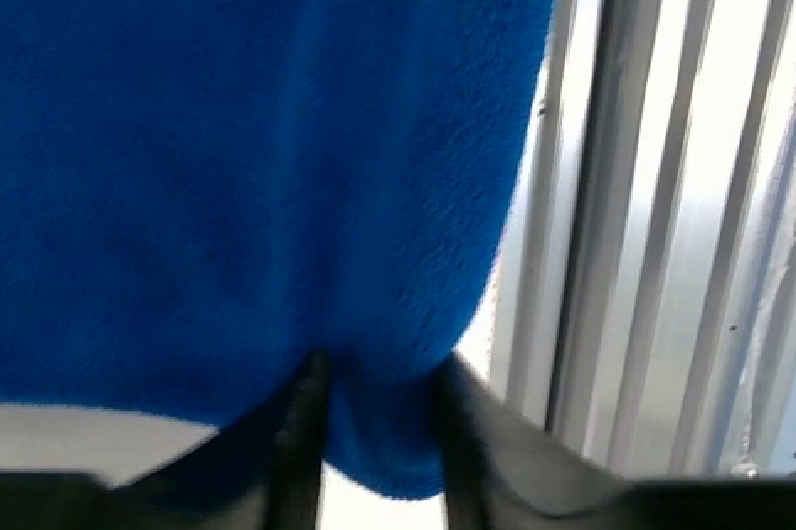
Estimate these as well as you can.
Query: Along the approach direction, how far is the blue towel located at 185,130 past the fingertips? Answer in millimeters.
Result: 35 mm
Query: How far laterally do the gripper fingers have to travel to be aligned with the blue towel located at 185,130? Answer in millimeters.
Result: 42 mm to the left
